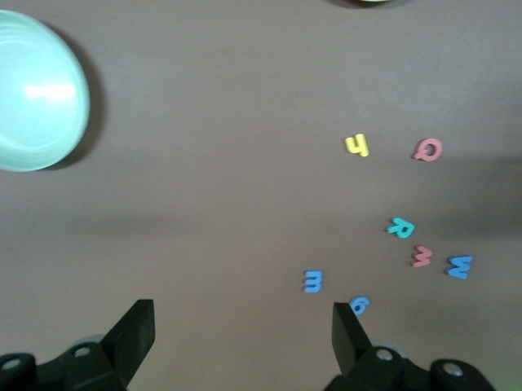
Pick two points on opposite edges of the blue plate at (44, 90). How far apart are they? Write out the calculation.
Actual span ≈ 17.9 cm
Opposite edges: (44, 25), (44, 167)
Span in the image = 167 - 25 = 142 px
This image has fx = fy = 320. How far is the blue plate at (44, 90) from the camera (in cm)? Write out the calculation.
Depth = focal length * actual span / span in the image = 320 * 17.9 / 142 = 40.3 cm
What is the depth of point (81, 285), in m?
0.505
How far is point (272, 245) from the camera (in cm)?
49.1
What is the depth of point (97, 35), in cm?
41.4
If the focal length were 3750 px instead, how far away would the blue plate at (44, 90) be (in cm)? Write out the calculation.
Depth = focal length * actual span / span in the image = 3750 * 17.9 / 142 = 472.7 cm
